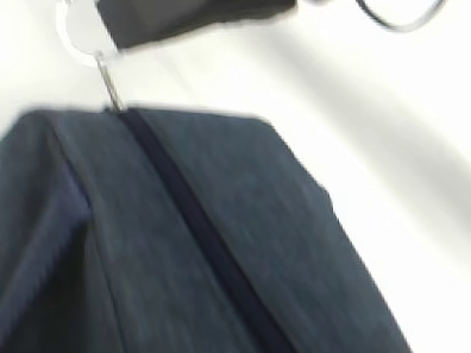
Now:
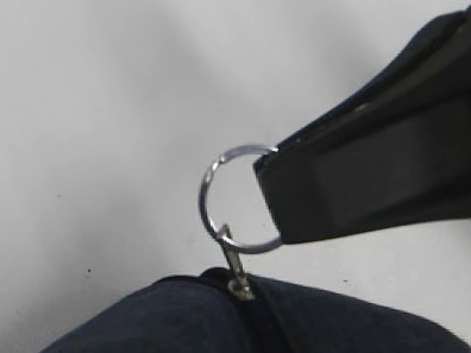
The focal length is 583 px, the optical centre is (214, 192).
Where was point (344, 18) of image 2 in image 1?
out of view
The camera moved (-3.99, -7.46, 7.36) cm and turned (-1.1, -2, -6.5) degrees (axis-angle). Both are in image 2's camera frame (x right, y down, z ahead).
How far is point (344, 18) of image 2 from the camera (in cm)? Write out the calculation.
In image 1: out of view, so can't triangulate
Depth by eye ≈ 48.3 cm
